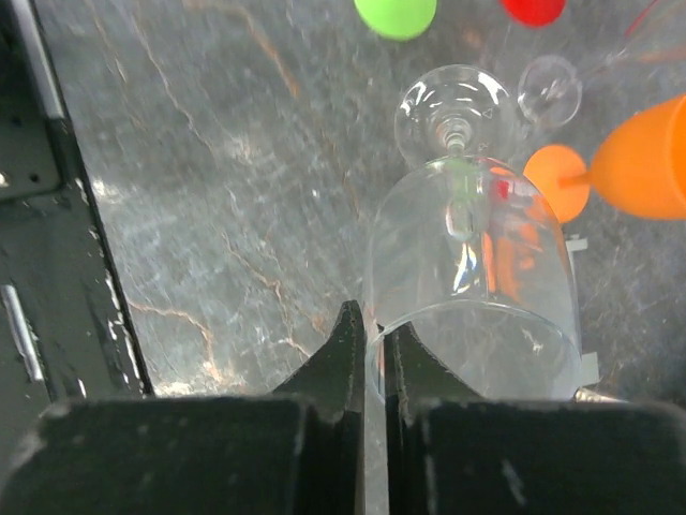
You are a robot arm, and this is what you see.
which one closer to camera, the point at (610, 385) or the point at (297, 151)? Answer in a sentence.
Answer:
In the comparison between the point at (610, 385) and the point at (297, 151), the closer to the camera is the point at (297, 151).
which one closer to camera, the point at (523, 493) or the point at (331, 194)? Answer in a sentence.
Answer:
In the comparison between the point at (523, 493) and the point at (331, 194), the closer to the camera is the point at (523, 493).
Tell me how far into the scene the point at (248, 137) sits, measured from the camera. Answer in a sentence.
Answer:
The point at (248, 137) sits 0.376 m from the camera.
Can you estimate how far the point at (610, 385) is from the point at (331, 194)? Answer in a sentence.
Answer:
A string stretched from the point at (331, 194) to the point at (610, 385) would measure 0.336 m.
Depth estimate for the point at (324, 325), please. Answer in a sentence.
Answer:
Seen from the camera, the point at (324, 325) lies at a depth of 0.391 m.
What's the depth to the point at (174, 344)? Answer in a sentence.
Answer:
Seen from the camera, the point at (174, 344) lies at a depth of 0.370 m.
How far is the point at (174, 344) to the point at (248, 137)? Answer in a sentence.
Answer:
Measured in 3D, the distance from the point at (174, 344) to the point at (248, 137) is 0.172 m.
